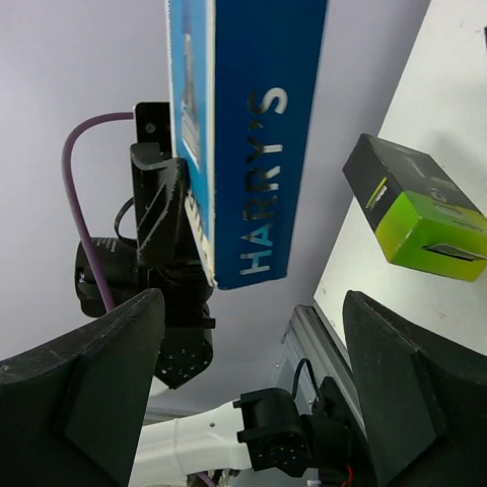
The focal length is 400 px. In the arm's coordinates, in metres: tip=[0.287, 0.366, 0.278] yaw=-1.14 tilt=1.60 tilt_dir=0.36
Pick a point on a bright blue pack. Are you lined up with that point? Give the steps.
Bright blue pack: pixel (242, 56)
Going straight down, the gripper lands: right of the picture
Gap right in the picture ≈ 0.070 m (measured in the arm's xy plane; from this camera angle, the point appears left of the landing spot)
Gap up in the picture ≈ 0.028 m
Picture right, in the arm's axes = (cos(yaw), sin(yaw)) = (cos(-1.14), sin(-1.14)) = (0.418, -0.909)
Picture up, in the arm's axes = (-sin(yaw), cos(yaw)) = (0.909, 0.418)
Move = gap right × picture right + gap up × picture up = 0.070 × (0.418, -0.909) + 0.028 × (0.909, 0.418) = (0.055, -0.052) m
Target = tip + move = (0.287, 0.366) + (0.055, -0.052) = (0.342, 0.314) m
Length of the move = √(0.055² + (-0.052)²) = 0.076 m
Lined up (within 0.02 m)? 0.076 ≥ 0.02, so no
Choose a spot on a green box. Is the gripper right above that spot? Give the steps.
Green box: pixel (428, 225)
Going straight down, the gripper lands: right of the picture
Gap right in the picture ≈ -0.057 m
Gap up in the picture ≈ 0.161 m
Picture right, in the arm's axes = (cos(yaw), sin(yaw)) = (cos(-1.14), sin(-1.14)) = (0.418, -0.909)
Picture up, in the arm's axes = (-sin(yaw), cos(yaw)) = (0.909, 0.418)
Move = gap right × picture right + gap up × picture up = -0.057 × (0.418, -0.909) + 0.161 × (0.909, 0.418) = (0.123, 0.119) m
Target = tip + move = (0.287, 0.366) + (0.123, 0.119) = (0.410, 0.485) m
Length of the move = √(0.123² + 0.119²) = 0.171 m
Lined up (within 0.02 m)? 0.171 ≥ 0.02, so no
